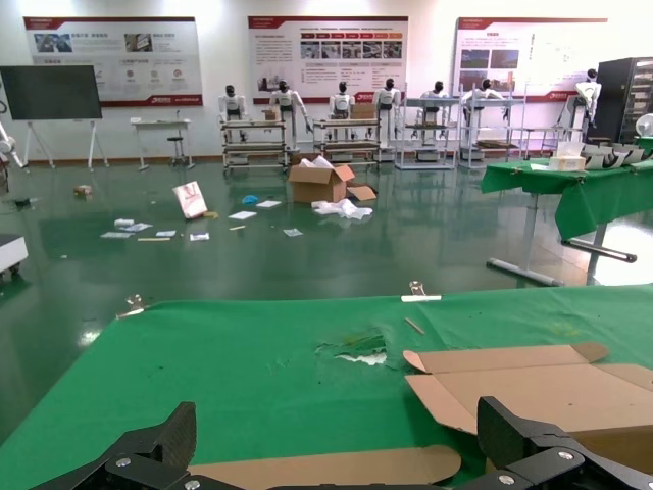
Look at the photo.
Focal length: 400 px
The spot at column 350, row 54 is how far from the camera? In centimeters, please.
About 674.8 cm.
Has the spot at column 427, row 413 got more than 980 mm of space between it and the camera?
no
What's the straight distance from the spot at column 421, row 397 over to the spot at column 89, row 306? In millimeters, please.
Roughly 2535 mm.
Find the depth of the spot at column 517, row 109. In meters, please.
It's roughly 7.077 m from the lens.
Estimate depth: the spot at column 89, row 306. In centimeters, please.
Approximately 244.1 cm.
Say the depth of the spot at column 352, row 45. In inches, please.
Looks like 263.9 in.
